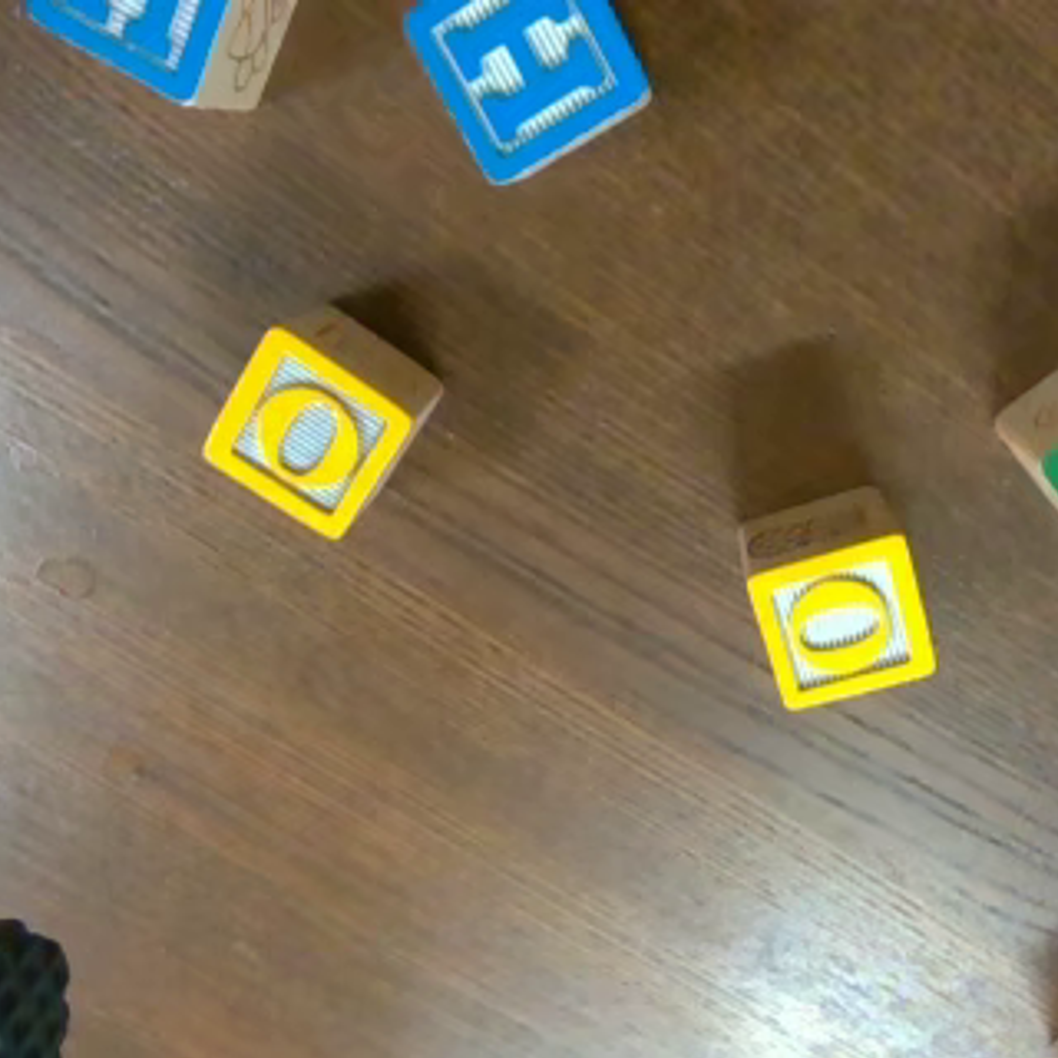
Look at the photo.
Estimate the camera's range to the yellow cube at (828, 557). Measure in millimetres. Relative to the camera, the yellow cube at (828, 557) sits at a depth of 199 millimetres.
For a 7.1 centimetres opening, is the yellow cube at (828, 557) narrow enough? yes
